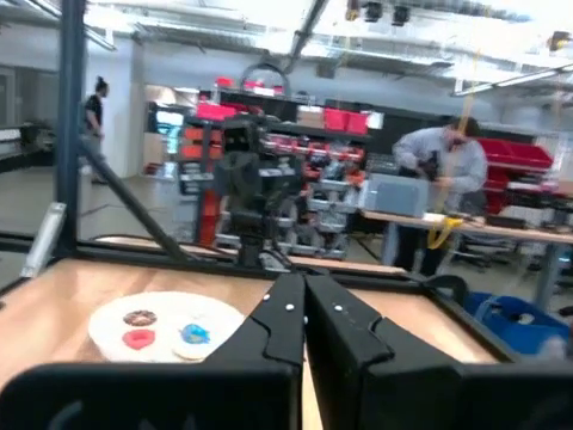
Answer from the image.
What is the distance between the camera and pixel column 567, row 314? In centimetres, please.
241.5 centimetres
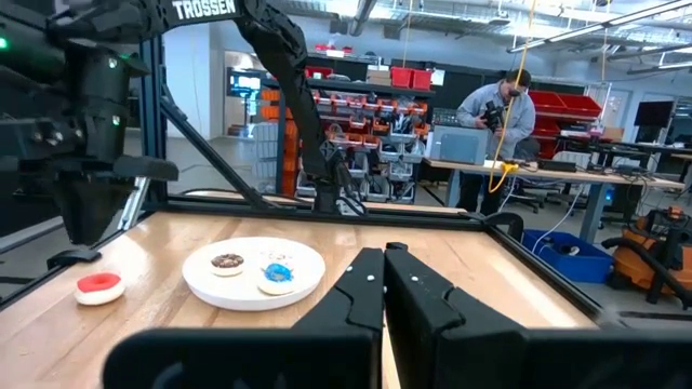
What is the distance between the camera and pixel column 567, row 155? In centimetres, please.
262.2 centimetres
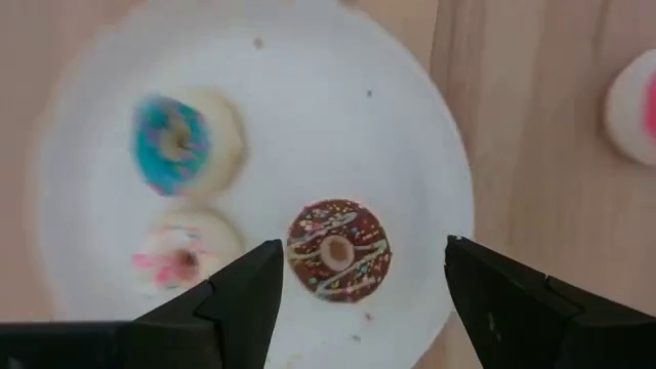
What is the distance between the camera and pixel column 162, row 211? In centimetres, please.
15.1 centimetres
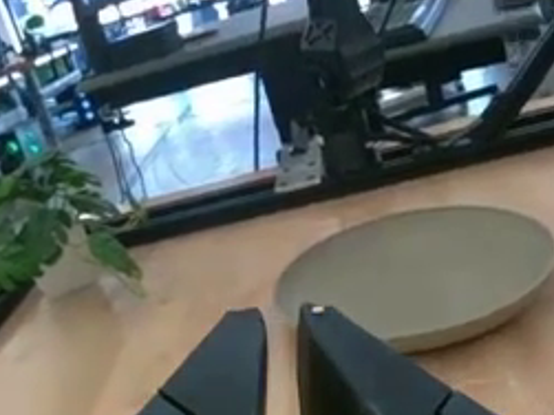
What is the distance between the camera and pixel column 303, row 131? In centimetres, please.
85.5 centimetres
